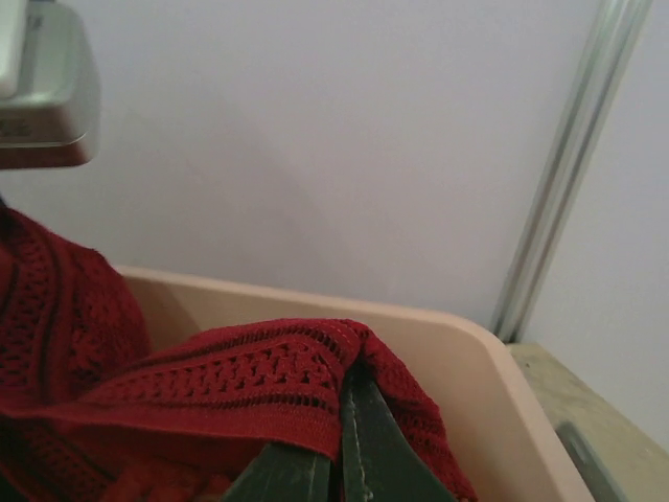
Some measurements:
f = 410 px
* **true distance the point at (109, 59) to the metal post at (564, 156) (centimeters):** 43.5
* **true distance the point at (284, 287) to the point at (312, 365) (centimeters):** 33.7
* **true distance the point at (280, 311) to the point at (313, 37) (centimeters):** 22.8
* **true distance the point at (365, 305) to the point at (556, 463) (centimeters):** 11.5
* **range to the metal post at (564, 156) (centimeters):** 43.5
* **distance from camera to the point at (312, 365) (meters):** 0.080
